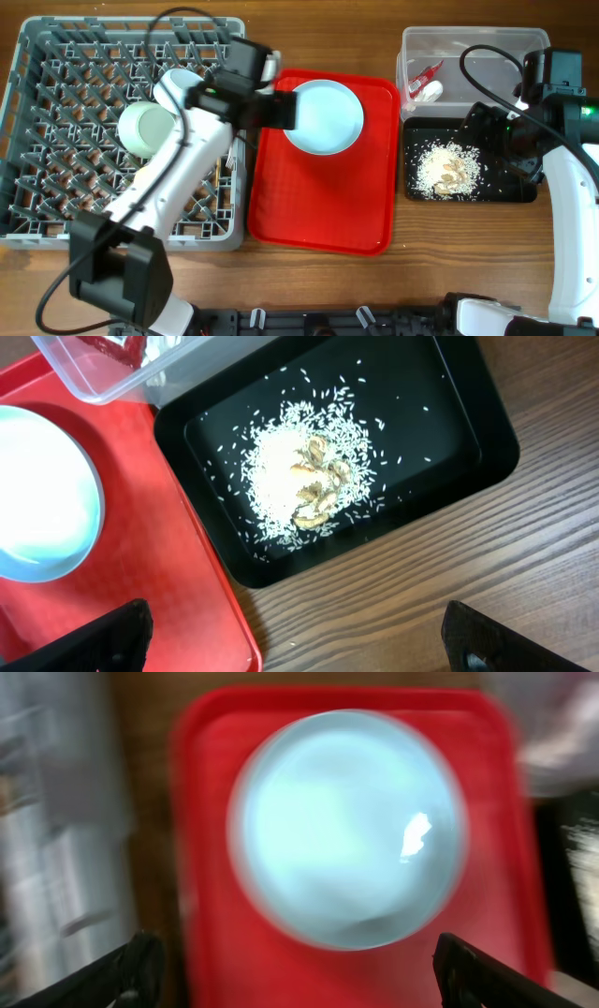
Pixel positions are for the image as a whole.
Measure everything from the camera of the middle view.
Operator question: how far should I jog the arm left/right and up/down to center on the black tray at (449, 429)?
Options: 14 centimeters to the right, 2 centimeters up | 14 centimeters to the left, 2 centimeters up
14 centimeters to the right, 2 centimeters up
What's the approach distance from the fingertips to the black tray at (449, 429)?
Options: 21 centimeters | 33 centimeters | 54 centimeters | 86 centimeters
21 centimeters
